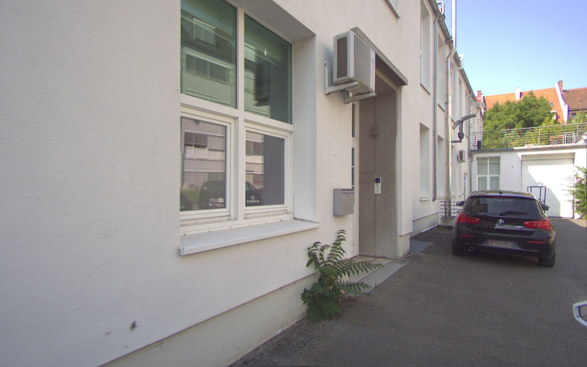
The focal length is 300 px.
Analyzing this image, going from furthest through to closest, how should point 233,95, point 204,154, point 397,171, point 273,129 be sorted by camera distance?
1. point 397,171
2. point 273,129
3. point 233,95
4. point 204,154

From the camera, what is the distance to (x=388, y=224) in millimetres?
6161

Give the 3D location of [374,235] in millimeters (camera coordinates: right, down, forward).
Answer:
(1642, 994, 6290)

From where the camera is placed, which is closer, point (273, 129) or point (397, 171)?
point (273, 129)

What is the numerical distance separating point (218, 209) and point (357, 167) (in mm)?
4229

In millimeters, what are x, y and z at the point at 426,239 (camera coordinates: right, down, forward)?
(3647, 1443, 8404)

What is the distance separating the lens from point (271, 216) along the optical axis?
3.37 meters

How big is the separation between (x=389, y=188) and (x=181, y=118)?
483 centimetres

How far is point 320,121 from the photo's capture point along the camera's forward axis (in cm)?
358

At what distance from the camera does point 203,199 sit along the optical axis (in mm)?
2686

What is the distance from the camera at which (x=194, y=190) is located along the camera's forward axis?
2.63 m

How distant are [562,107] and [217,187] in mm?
66105

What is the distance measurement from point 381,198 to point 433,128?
7.00 meters

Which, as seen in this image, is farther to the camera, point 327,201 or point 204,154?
point 327,201

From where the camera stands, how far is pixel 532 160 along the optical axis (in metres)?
18.7

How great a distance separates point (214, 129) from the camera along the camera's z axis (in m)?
2.79

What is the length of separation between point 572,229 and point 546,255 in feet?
23.8

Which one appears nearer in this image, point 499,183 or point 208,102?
point 208,102

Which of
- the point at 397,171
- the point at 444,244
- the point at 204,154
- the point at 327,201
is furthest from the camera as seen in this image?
the point at 444,244

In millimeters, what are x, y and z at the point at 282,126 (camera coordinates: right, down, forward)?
(-155, -673, 3542)

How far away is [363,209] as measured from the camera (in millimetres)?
6386

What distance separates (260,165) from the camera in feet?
13.0

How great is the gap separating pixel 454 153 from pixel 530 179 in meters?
6.93
